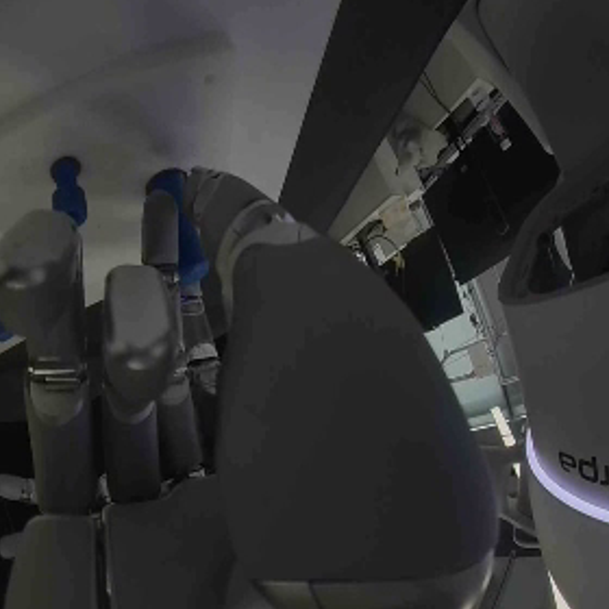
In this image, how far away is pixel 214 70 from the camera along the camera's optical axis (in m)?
0.091

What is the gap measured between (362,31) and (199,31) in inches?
3.27

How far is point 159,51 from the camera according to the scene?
0.241 feet

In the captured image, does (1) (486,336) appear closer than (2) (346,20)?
No

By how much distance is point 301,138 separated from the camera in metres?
0.169

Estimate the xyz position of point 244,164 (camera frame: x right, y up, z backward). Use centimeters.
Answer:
(-3.3, 6.5, -15.8)

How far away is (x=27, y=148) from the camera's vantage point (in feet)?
0.205

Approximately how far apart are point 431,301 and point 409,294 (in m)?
0.106

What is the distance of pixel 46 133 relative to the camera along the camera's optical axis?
2.54 inches

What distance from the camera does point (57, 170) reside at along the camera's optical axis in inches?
2.94

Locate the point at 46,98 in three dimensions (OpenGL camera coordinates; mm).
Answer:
(-77, 52, -57)

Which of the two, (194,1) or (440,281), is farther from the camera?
(440,281)

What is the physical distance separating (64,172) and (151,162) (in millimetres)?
39

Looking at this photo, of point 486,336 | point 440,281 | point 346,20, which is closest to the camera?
point 346,20

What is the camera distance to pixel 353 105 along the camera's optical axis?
6.66 inches

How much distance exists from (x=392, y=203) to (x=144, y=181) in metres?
1.267

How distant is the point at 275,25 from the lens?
0.304ft

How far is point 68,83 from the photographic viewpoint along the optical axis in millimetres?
60

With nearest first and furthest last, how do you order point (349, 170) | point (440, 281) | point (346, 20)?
point (346, 20) < point (349, 170) < point (440, 281)

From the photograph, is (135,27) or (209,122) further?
(209,122)

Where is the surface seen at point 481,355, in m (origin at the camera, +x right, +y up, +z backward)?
(1.921, -0.437, -2.874)

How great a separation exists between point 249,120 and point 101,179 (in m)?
0.073

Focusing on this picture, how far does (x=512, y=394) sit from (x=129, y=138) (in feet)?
12.739
